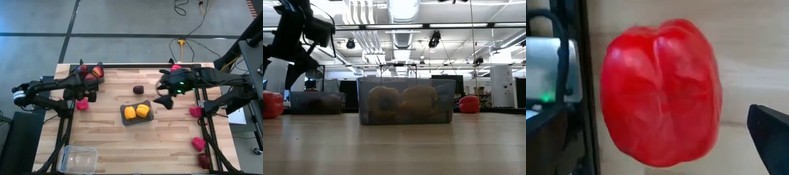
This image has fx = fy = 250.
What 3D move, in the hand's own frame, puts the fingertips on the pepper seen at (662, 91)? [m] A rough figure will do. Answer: Right by 0.00 m / up by 0.00 m / forward by 0.02 m.
